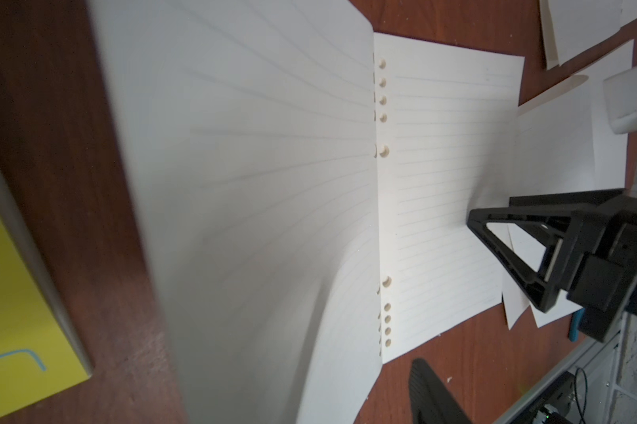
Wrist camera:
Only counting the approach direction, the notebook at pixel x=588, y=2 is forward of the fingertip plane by 257 millimeters.
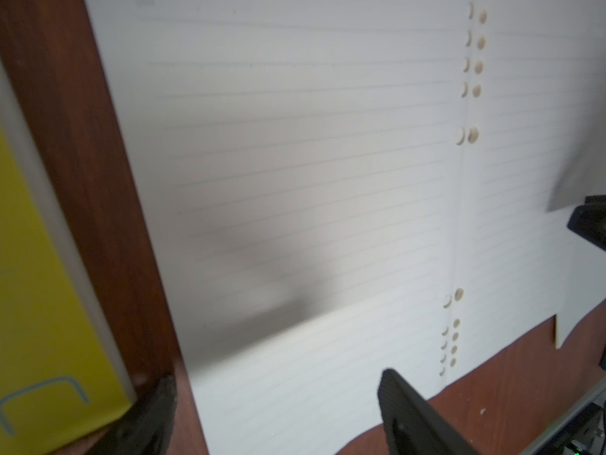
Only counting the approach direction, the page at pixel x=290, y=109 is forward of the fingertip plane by 38 millimeters.
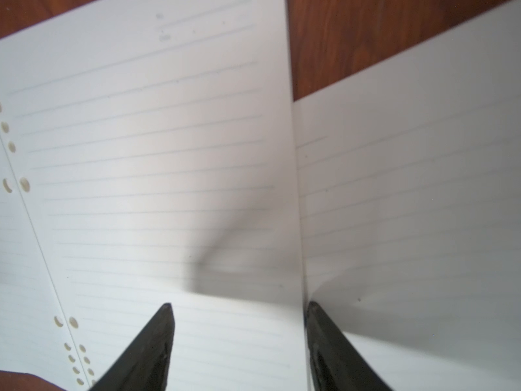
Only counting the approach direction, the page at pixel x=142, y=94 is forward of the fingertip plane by 32 millimeters.
